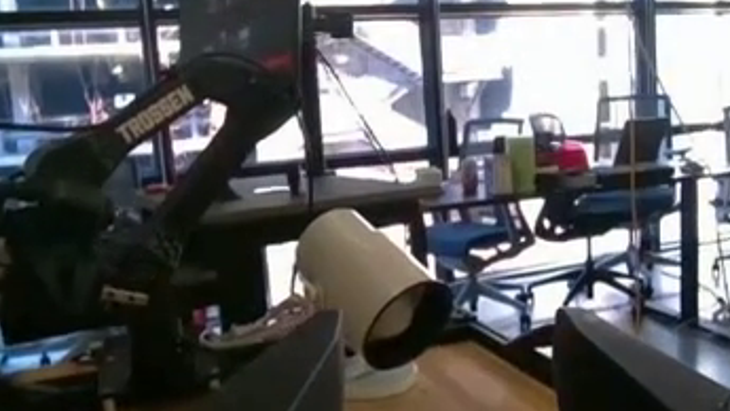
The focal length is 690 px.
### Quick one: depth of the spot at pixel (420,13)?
12.9ft

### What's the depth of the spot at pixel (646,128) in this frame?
11.2ft

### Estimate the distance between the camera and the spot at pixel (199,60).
2.4ft

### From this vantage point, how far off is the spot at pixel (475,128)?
13.4ft

